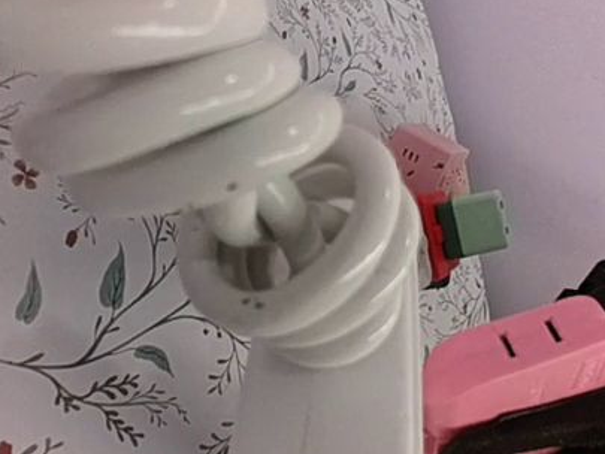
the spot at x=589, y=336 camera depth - 108 millimeters
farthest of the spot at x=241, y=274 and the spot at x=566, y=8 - the spot at x=566, y=8
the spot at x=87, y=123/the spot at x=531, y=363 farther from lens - the spot at x=531, y=363
